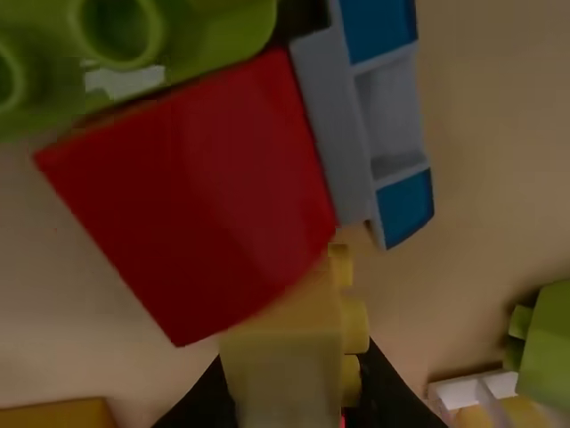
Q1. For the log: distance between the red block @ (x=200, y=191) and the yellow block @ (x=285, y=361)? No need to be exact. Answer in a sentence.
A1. It comes to 33 mm.

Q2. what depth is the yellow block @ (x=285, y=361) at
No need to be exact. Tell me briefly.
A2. 60 mm, roughly.

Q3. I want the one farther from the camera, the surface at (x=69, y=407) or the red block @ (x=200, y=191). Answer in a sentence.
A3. The surface at (x=69, y=407), it's more distant.

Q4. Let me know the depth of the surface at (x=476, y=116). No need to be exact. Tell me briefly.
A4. 73 mm or so.

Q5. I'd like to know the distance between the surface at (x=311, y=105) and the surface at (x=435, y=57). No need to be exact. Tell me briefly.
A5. Roughly 31 mm.

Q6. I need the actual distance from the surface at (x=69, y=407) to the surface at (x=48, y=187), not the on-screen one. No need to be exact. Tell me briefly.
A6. Just about 71 mm.

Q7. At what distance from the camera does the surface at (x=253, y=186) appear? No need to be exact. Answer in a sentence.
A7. The surface at (x=253, y=186) sits about 51 mm away.

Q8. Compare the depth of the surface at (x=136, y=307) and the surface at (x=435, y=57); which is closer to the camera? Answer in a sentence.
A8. That's the surface at (x=435, y=57).

